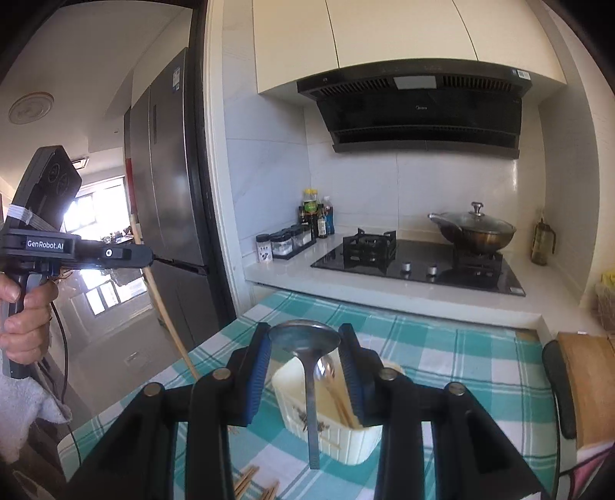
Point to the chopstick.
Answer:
(245, 480)

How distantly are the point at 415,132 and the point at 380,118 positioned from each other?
0.158 metres

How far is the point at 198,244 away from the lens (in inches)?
36.80

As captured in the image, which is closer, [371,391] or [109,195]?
[371,391]

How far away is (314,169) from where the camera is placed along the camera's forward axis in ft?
3.985

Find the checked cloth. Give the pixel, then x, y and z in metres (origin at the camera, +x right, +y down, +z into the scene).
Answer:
[442, 346], at (0.325, 0.188, 0.462)

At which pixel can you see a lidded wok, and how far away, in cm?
(475,231), 57.2 cm

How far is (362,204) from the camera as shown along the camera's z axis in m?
1.152

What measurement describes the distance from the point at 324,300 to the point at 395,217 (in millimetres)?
628

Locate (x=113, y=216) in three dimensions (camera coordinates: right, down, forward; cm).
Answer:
(-332.9, -87.7, 307.2)

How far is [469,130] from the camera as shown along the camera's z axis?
0.649m

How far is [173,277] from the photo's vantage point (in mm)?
1226

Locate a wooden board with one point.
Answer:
[588,381]

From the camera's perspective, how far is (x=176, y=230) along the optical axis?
40.04 inches

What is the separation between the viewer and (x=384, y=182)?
104.9 centimetres

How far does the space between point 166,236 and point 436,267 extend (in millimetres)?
1255

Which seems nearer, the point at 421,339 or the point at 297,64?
the point at 421,339

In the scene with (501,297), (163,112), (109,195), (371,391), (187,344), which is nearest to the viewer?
(371,391)

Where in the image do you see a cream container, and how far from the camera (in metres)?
[346,442], 0.228 metres

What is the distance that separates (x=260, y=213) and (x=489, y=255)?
0.899m

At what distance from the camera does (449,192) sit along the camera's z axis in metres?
0.897

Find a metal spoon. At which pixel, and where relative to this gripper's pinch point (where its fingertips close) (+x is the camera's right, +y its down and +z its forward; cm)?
(306, 335), offset (0.0, -0.1, -1.0)

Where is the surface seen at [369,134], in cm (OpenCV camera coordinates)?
(29.3, -58.5, 90.6)
